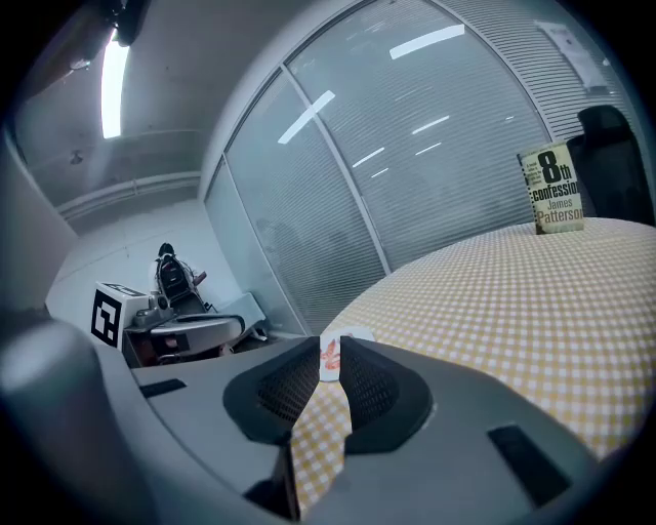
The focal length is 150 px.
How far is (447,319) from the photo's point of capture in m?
0.242

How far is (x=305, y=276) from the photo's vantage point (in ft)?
4.213

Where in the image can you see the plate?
(354, 334)

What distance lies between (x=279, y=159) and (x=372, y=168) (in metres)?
0.708

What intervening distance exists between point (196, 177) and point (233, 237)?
122.7 centimetres

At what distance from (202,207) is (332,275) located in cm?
238.3

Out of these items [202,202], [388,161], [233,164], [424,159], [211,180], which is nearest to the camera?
[424,159]

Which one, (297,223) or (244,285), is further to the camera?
(244,285)

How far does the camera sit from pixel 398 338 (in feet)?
0.870

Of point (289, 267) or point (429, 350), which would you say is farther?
point (289, 267)

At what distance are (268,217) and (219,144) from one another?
1161mm

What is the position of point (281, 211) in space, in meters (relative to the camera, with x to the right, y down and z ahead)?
(-0.380, -0.401, 1.167)

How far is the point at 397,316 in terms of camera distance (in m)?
0.333

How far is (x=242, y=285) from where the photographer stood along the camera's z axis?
2.073 m

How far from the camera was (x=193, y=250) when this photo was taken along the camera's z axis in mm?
1800

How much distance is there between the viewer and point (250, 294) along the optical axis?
197.3cm

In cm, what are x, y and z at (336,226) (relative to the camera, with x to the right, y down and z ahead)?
(4.6, -23.1, 96.9)

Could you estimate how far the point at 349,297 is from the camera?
1.132m
